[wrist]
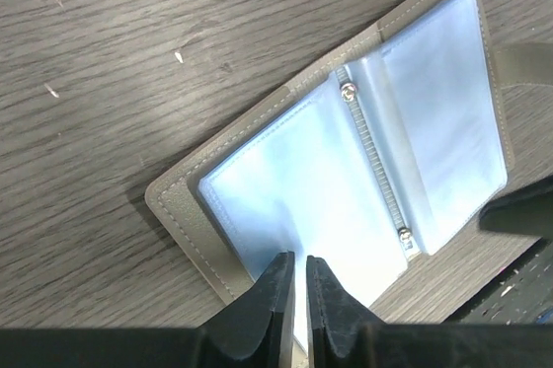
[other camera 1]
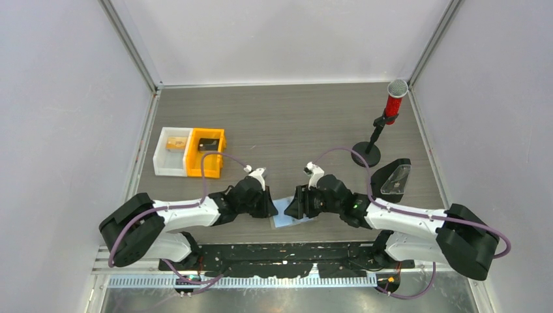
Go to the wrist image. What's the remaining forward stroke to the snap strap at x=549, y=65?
84 millimetres.

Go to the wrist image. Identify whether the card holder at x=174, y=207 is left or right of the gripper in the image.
Left.

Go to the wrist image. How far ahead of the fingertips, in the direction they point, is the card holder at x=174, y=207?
5 millimetres.

